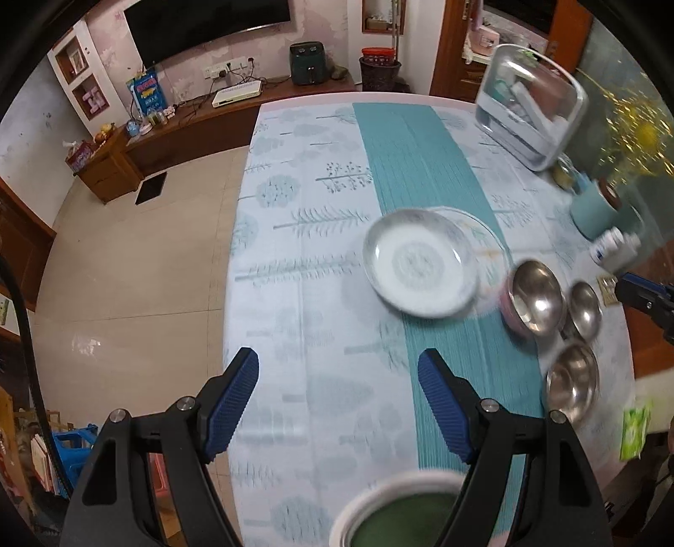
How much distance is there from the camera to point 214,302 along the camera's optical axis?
116.6cm

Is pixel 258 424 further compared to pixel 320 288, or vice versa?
pixel 320 288

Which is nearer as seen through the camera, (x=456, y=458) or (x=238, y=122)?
(x=456, y=458)

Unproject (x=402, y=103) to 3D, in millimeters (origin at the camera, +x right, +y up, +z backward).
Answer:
(186, 510, -576)

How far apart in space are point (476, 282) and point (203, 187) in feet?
5.524

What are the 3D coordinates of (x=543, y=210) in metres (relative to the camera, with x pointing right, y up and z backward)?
(0.474, 0.172, -0.431)

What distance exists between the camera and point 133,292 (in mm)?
1203

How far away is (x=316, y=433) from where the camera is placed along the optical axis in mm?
297

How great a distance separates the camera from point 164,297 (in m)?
1.185

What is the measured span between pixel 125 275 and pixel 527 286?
1885mm

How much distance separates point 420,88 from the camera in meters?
1.317

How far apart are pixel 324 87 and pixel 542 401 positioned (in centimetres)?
179.7

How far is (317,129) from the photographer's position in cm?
52.3

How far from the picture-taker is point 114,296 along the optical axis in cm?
120.0

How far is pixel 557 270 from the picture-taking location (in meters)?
0.374

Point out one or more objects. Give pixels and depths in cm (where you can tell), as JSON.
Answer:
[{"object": "tiled floor", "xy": [126, 274], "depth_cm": 125.3}, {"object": "flat patterned plate", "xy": [480, 235], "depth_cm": 40.3}, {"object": "white lidded storage box", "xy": [530, 105]}, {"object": "white deep plate", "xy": [421, 269], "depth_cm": 37.9}]

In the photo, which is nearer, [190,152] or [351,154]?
[351,154]

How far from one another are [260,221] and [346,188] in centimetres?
16.5
